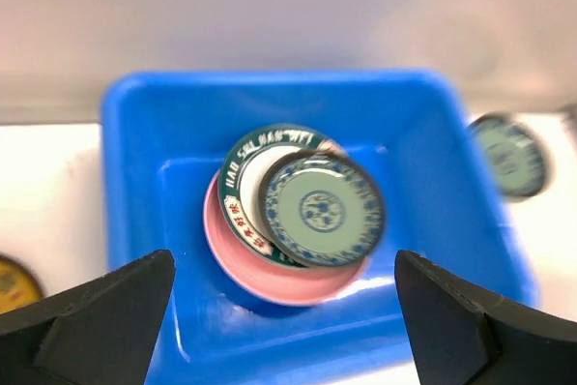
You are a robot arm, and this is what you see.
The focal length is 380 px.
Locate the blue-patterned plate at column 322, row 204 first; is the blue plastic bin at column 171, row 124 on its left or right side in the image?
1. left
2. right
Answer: 1
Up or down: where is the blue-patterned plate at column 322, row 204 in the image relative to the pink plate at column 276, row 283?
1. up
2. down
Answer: 1
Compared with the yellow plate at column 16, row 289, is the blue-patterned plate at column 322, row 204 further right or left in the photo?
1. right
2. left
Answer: 1
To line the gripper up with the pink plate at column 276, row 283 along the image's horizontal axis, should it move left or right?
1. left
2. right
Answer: 1
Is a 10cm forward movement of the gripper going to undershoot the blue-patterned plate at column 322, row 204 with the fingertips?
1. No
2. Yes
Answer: 2
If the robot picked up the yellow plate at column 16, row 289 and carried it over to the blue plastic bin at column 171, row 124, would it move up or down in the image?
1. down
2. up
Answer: 2
